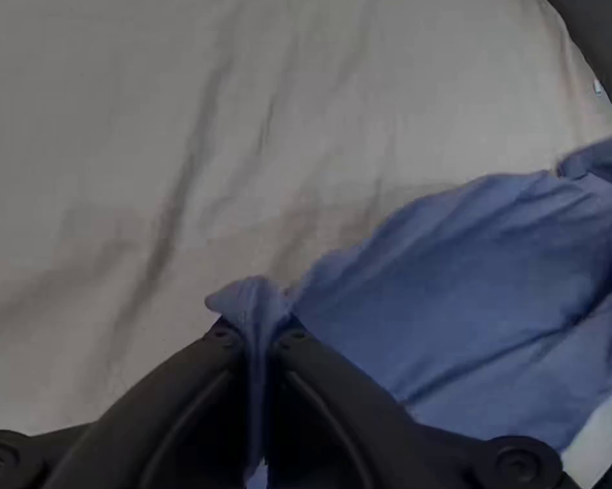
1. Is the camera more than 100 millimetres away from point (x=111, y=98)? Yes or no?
yes
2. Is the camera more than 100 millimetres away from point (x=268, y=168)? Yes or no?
yes
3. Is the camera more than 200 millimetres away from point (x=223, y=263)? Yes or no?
yes
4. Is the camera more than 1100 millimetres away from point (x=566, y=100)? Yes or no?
no
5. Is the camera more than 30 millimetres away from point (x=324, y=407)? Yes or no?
yes
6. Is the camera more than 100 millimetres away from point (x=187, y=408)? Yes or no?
no
